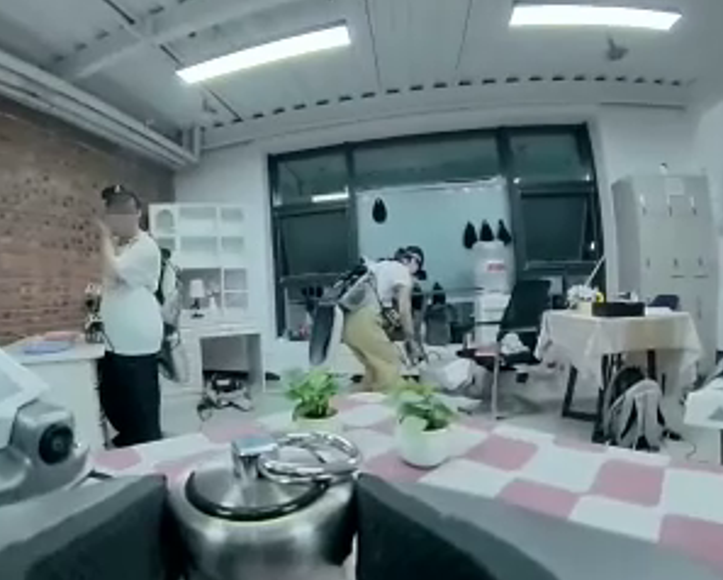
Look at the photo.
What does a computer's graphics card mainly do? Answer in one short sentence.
It processes and produces the images shown on the screen.
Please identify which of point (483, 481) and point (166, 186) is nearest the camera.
point (483, 481)
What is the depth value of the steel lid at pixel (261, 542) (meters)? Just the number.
0.07
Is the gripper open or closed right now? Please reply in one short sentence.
The gripper is open, with its two dark jaws spread apart.
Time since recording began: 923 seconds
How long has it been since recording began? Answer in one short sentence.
It has been 923 seconds since recording began.
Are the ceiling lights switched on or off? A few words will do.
They are switched on.
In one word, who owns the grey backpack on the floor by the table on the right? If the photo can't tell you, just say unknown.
Unknown
